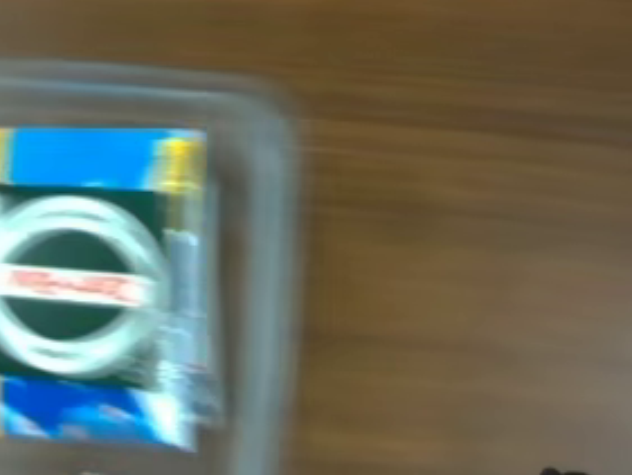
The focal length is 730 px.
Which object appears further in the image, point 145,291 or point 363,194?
point 363,194

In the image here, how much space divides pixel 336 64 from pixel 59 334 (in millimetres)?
183

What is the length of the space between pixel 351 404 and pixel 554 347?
0.095m

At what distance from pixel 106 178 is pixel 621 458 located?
25.8 centimetres

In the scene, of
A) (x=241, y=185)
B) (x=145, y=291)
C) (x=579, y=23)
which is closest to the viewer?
(x=145, y=291)

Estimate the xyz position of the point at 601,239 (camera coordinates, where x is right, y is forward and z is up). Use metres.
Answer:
(0.128, 0.356, -0.001)

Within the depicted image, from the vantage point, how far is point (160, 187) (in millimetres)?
253

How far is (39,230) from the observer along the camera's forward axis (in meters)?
0.240

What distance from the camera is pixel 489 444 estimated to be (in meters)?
0.341

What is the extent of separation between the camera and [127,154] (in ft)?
0.828

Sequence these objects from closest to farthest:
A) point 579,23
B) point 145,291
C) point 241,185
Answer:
1. point 145,291
2. point 241,185
3. point 579,23

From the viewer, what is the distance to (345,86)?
34.6 cm

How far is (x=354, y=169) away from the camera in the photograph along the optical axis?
0.343 meters

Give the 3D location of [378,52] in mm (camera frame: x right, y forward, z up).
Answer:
(28, 350, 86)

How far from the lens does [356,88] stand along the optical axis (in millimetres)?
347

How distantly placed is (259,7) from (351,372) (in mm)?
174

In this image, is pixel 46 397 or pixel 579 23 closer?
pixel 46 397

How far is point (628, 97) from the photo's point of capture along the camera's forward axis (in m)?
0.363

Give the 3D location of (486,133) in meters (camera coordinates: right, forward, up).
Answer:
(0.077, 0.353, 0.048)

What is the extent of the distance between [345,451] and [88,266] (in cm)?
15.4

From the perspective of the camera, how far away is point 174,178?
0.833 ft

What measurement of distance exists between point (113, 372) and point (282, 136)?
143 mm
